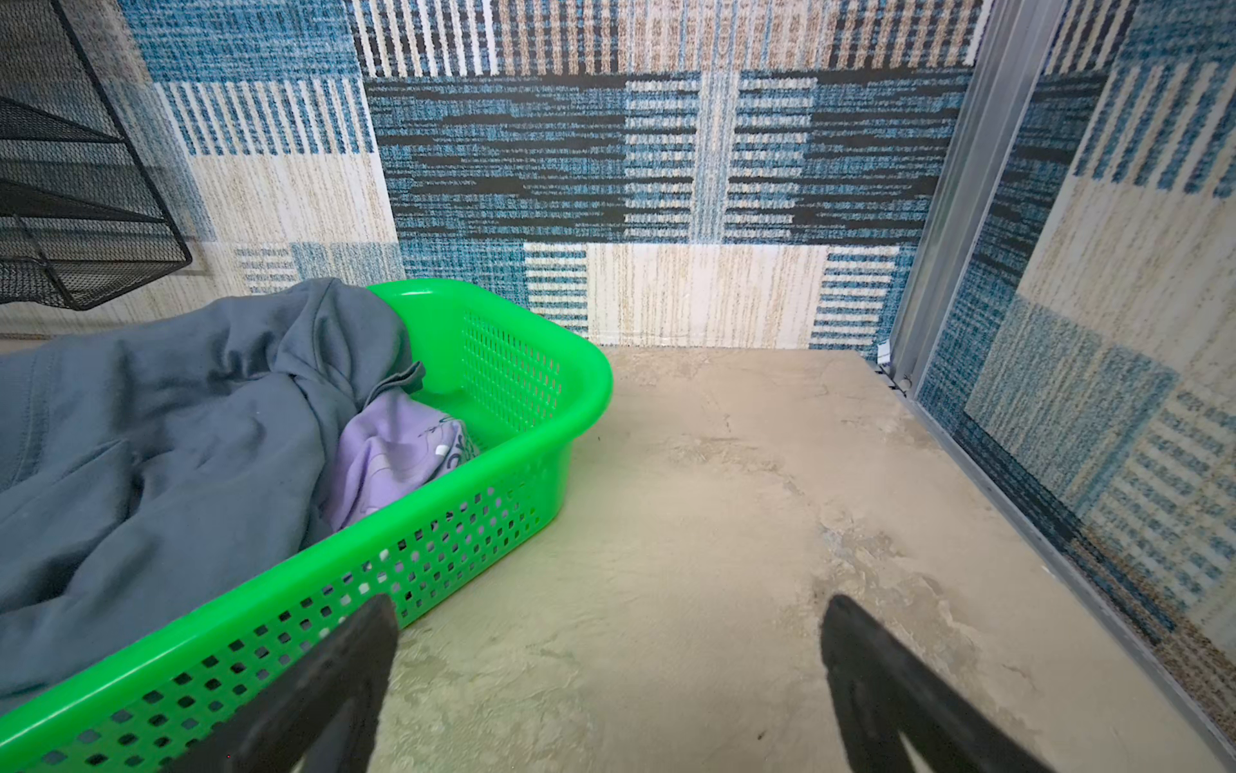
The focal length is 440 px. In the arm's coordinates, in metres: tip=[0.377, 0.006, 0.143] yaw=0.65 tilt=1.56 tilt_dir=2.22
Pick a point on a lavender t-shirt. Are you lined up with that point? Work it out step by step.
Lavender t-shirt: pixel (387, 455)
Where the gripper would land if lowered straight down: below the picture
Offset right in the picture ≈ -0.125 m
Offset up in the picture ≈ 0.143 m
Picture right, in the arm's axes = (cos(yaw), sin(yaw)) = (cos(0.65), sin(0.65)) = (0.796, 0.605)
Picture up, in the arm's axes = (-sin(yaw), cos(yaw)) = (-0.605, 0.796)
Move = offset right × picture right + offset up × picture up = -0.125 × (0.796, 0.605) + 0.143 × (-0.605, 0.796) = (-0.186, 0.038) m
Target = tip + move = (0.377, 0.006) + (-0.186, 0.038) = (0.191, 0.044) m
Distance to move = √((-0.186)² + 0.038²) = 0.190 m
Lined up (within 0.02 m)? 0.190 ≥ 0.02, so no
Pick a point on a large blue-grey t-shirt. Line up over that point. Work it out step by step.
Large blue-grey t-shirt: pixel (167, 434)
Where the gripper would land if lowered straight down: below the picture
Offset right in the picture ≈ -0.269 m
Offset up in the picture ≈ 0.164 m
Picture right, in the arm's axes = (cos(yaw), sin(yaw)) = (cos(0.65), sin(0.65)) = (0.796, 0.605)
Picture up, in the arm's axes = (-sin(yaw), cos(yaw)) = (-0.605, 0.796)
Move = offset right × picture right + offset up × picture up = -0.269 × (0.796, 0.605) + 0.164 × (-0.605, 0.796) = (-0.313, -0.032) m
Target = tip + move = (0.377, 0.006) + (-0.313, -0.032) = (0.064, -0.026) m
Distance to move = √((-0.313)² + (-0.032)²) = 0.315 m
Lined up already (within 0.02 m)? 0.315 ≥ 0.02, so no
